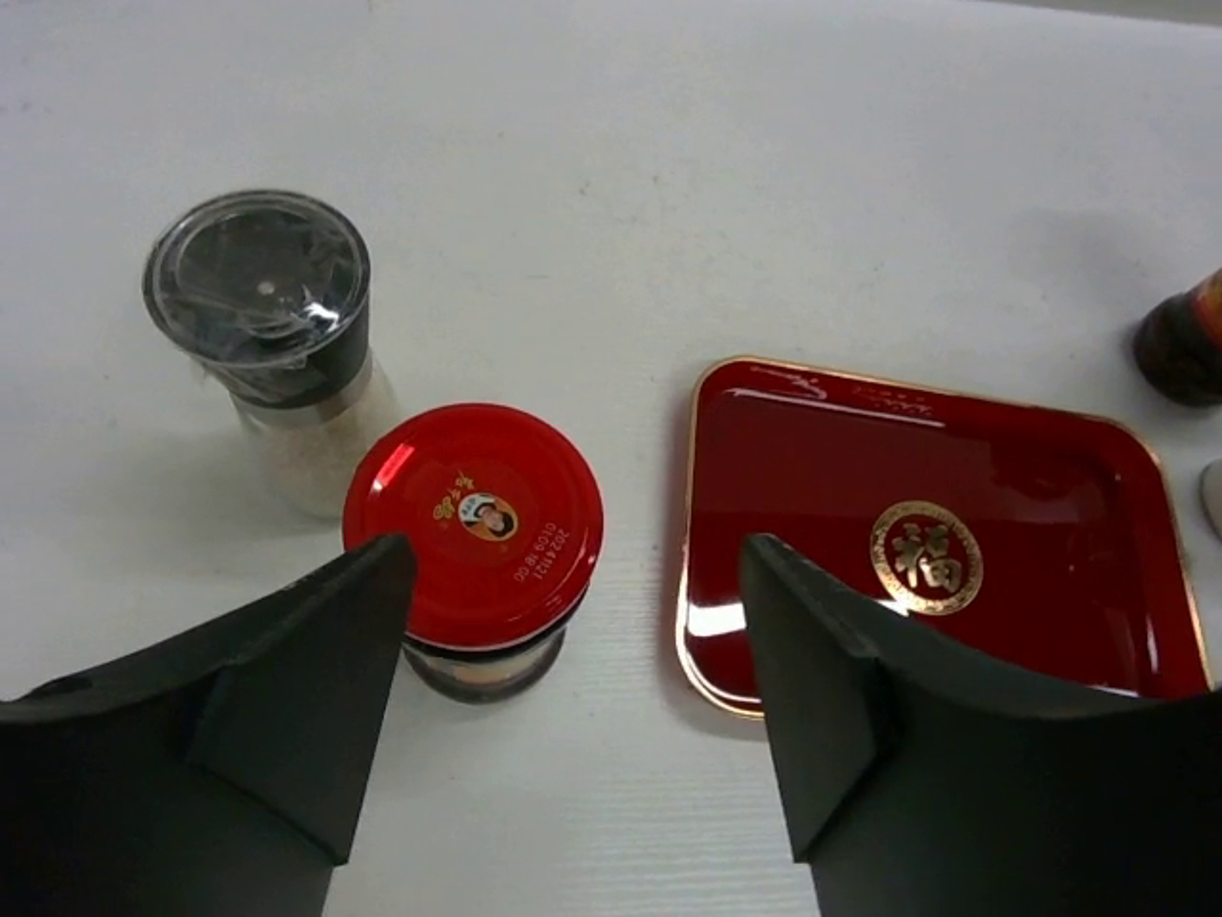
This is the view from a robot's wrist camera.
the gold emblem at (x=927, y=558) aperture needed: 5.5 cm.
closer to viewer the red-capped jar at (x=493, y=497) vs the red tray: The red-capped jar.
the silver-capped jar at (x=256, y=281) depth (from camera): 20.8 cm.
